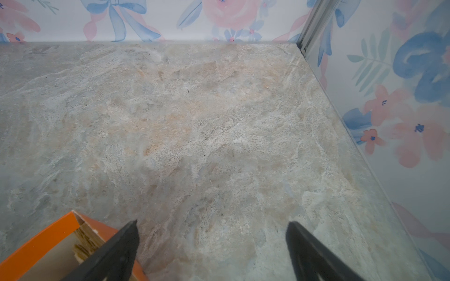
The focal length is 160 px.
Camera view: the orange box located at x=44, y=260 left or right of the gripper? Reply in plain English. To center on the orange box located at x=44, y=260, the arm must translate left.
